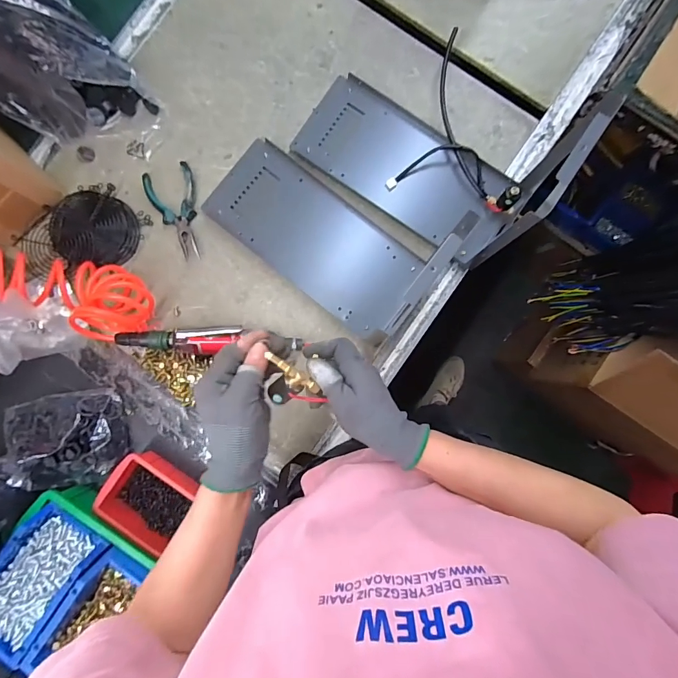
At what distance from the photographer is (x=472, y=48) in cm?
67.0

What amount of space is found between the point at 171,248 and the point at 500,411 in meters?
1.274

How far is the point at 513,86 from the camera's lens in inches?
26.39

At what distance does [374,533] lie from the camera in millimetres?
292

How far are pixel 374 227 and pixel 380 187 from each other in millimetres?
65

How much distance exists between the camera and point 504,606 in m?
0.216

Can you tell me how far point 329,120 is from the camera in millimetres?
640

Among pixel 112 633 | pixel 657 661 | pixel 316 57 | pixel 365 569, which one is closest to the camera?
pixel 657 661

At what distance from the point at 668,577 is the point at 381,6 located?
83.6 cm

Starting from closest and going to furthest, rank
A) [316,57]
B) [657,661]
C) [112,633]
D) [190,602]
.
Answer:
[657,661]
[112,633]
[190,602]
[316,57]

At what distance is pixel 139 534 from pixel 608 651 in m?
0.576

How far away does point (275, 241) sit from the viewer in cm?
62.9

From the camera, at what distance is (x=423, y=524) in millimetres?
291

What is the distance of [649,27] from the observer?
680 millimetres

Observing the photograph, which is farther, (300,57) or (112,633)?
(300,57)

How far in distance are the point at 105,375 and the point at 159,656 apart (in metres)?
0.441

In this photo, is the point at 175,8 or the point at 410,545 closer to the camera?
the point at 410,545

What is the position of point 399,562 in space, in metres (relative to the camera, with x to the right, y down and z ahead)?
(0.040, 0.148, 0.260)

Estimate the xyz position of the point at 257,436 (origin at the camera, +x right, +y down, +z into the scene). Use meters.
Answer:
(-0.075, 0.090, 0.364)

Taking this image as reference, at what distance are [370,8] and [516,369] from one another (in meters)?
1.151

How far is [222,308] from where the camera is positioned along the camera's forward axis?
63.0cm

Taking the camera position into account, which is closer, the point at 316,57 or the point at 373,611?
the point at 373,611

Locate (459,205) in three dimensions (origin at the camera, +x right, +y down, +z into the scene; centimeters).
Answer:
(19.4, -21.5, 63.6)
